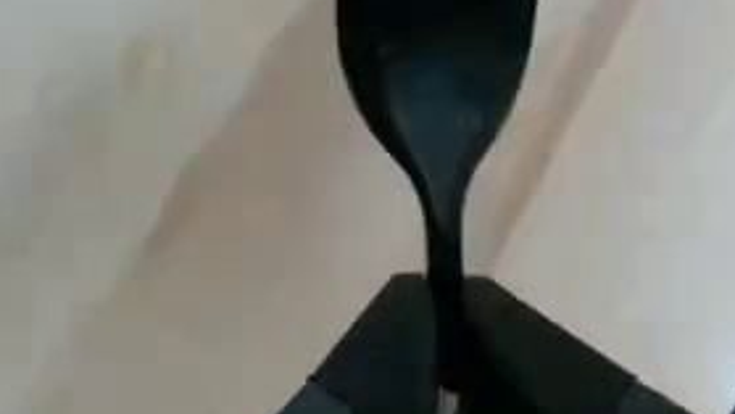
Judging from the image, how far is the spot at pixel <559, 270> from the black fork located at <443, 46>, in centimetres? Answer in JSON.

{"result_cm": 8.6}

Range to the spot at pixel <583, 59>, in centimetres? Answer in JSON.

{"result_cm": 17.1}

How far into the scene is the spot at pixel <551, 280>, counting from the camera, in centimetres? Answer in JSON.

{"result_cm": 17.7}

